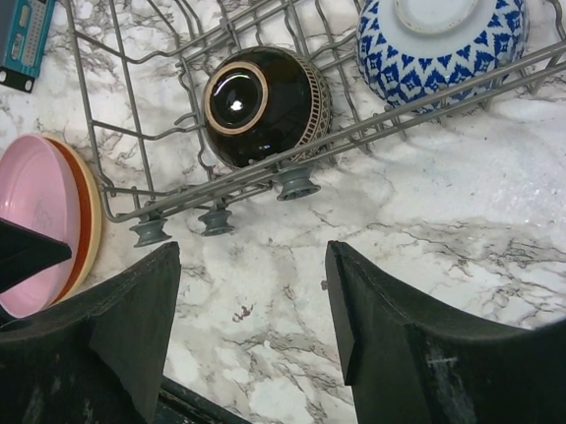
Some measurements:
In the left-right direction, the blue-white bowl at pixel 440,23 is displaced from the claw by 110mm to the right.
From the fingertips, the distance to the pink plate at pixel 33,195 comes to 412mm.
For the fingertips to be even with the blue-white bowl at pixel 440,23, the arm must advance 150mm.
